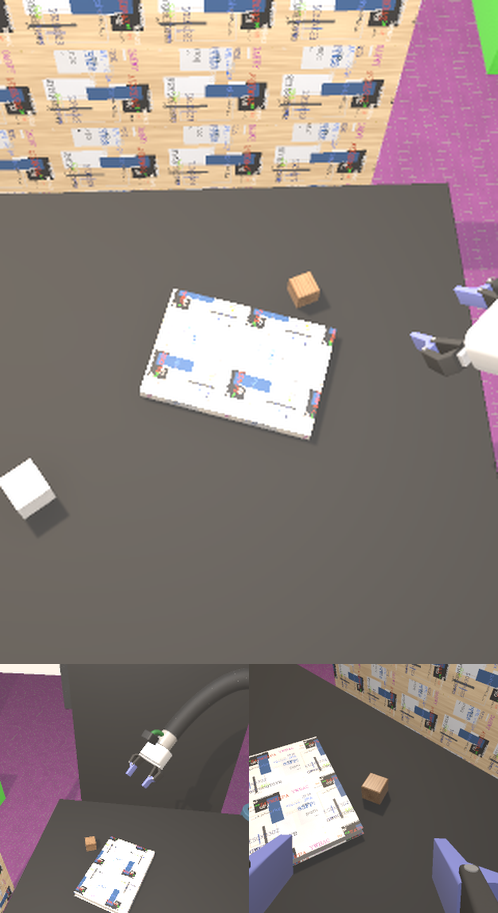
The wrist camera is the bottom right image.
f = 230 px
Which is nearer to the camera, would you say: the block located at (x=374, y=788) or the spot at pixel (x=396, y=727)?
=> block located at (x=374, y=788)
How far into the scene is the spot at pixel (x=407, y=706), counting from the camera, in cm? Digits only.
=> 90.5
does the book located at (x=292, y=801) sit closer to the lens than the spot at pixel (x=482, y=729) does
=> Yes
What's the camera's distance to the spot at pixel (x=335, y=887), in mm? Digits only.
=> 277
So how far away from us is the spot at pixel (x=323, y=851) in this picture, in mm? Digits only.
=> 304
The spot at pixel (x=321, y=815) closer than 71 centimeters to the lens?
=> Yes
